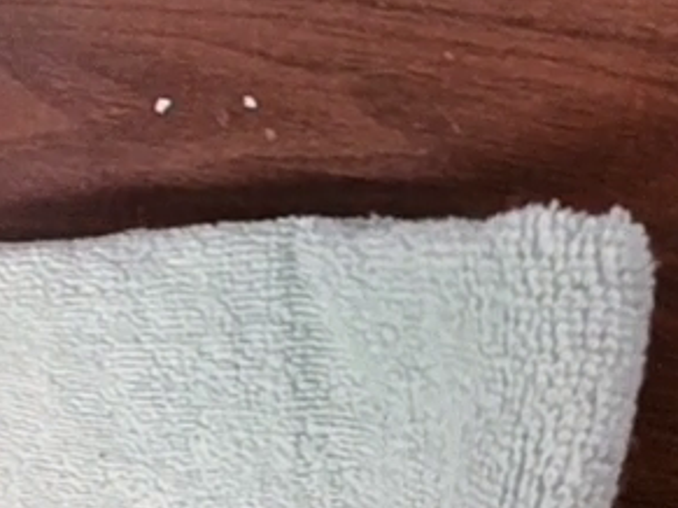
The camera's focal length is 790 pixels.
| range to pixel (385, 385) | 4.9 inches |
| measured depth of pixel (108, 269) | 5.8 inches |
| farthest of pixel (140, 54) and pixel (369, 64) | pixel (140, 54) |
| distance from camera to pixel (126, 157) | 6.4 inches |
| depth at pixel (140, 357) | 5.8 inches |
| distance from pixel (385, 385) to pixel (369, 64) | 2.2 inches |
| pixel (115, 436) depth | 6.0 inches |
